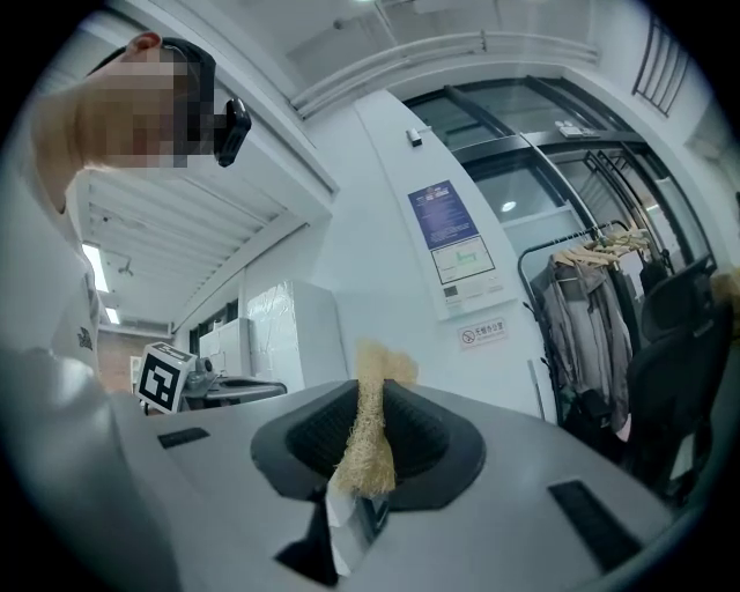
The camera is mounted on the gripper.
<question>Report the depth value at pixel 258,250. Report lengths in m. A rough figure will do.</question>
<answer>1.58 meters</answer>
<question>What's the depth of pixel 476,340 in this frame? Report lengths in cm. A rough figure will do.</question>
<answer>79 centimeters</answer>
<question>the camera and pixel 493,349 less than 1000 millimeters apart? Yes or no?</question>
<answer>Yes</answer>
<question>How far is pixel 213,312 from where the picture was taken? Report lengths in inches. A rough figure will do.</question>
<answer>98 inches</answer>
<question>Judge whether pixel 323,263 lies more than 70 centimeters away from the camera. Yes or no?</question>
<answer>Yes</answer>
